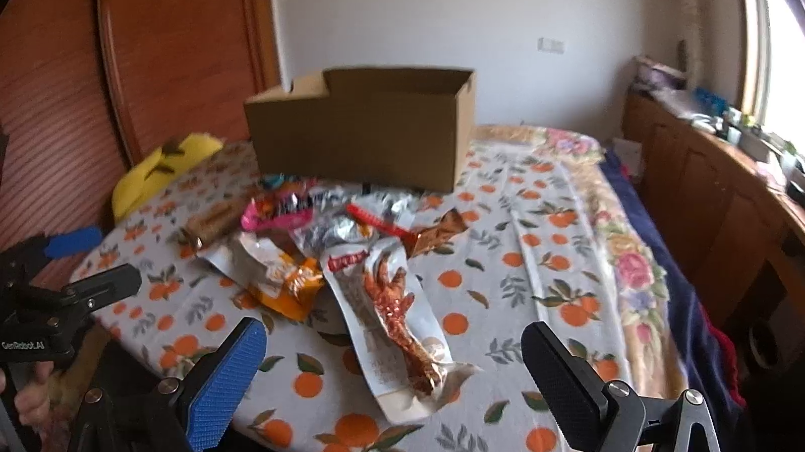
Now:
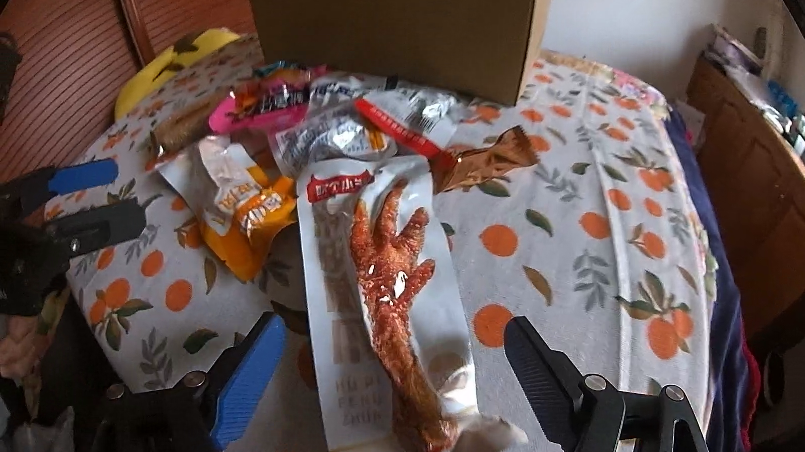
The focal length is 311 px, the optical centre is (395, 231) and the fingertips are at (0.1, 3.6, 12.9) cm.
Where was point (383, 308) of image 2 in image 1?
[390, 318]
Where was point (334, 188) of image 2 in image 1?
[345, 262]
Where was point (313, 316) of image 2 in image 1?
[352, 329]
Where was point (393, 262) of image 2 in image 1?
[391, 296]
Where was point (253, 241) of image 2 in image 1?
[300, 298]
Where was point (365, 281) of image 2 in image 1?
[378, 306]
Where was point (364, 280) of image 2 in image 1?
[377, 305]
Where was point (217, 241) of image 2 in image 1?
[272, 301]
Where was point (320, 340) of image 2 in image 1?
[358, 343]
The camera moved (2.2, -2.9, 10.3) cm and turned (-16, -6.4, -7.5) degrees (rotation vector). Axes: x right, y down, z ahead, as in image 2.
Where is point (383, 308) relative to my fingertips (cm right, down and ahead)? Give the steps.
Match in image 1: (390, 318)
Lens distortion: small
Corrected for the turn = (390, 318) rotated by (16, 6.4, 7.5) degrees = (419, 230)
Shift in y = 230 - 308 = -78 px
Pixels from centre = 230 - 231 = -1 px
Depth = (focal length * move down - pixels from centre * move ahead) / shift = (311 * (-2.9) - (-1) * 10.3) / (-78) = (-901.9 - (-10.3)) / (-78) = -891.6 / (-78) = 11.4 cm
Right of the camera = (x - centre x) * depth / focal length = (383 - 395) * 11.4 / 311 = -0.4 cm
Down from the camera = (y - centre y) * depth / focal length = (308 - 231) * 11.4 / 311 = 2.8 cm
Offset = (right, down, depth) - fingertips = (-0.4, 2.8, 11.4) - (0.1, 3.6, 12.9) = (-0.5, -0.8, -1.5) cm
Is that point where the fingertips would close? maybe
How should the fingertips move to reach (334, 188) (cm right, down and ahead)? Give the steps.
Match in image 1: (345, 262)
Lens distortion: small
Corrected for the turn = (345, 262) rotated by (16, 6.4, 7.5) degrees = (382, 170)
Shift in x = 382 - 334 = 48 px
Pixels from centre = 382 - 395 = -13 px
Depth = (focal length * move right - pixels from centre * move ahead) / shift = (311 * 2.2 - (-13) * 10.3) / 48 = (684.2 - (-133.9)) / 48 = 818.1 / 48 = 17.0 cm
Right of the camera = (x - centre x) * depth / focal length = (334 - 395) * 17.0 / 311 = -3.3 cm
Down from the camera = (y - centre y) * depth / focal length = (188 - 231) * 17.0 / 311 = -2.4 cm
Offset = (right, down, depth) - fingertips = (-3.3, -2.4, 17.0) - (0.1, 3.6, 12.9) = (-3.4, -6.0, 4.1) cm
Is that point where the fingertips would close? no
